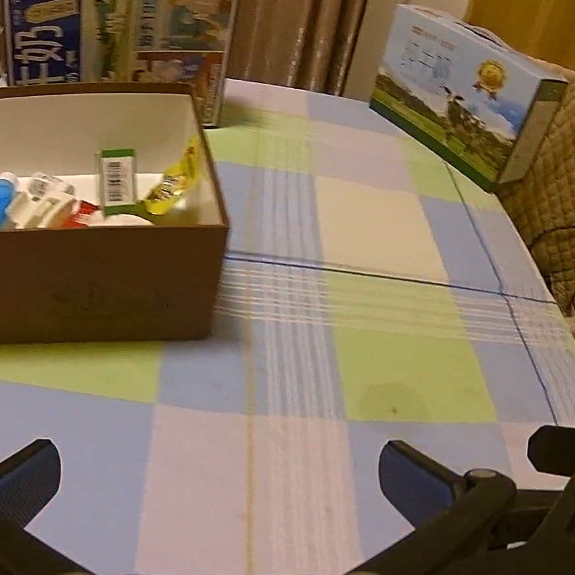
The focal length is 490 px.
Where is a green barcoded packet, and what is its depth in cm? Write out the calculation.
Pixel: (118, 181)
Edge pixels: (116, 149), (118, 214)
Apparent span = sqrt((118 - 116)^2 + (214 - 149)^2) = 65 px
True span: about 5.5 cm
Distance = focal length * true span / apparent span = 490 * 5.5 / 65 = 41.5 cm
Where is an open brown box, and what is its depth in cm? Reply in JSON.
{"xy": [9, 297], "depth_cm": 32.9}
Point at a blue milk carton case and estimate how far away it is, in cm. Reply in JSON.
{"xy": [121, 20], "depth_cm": 47.8}
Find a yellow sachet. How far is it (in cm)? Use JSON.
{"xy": [177, 181], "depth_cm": 43.4}
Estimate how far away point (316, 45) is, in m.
1.394
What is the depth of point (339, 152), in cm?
64.3
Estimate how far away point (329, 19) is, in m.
1.311
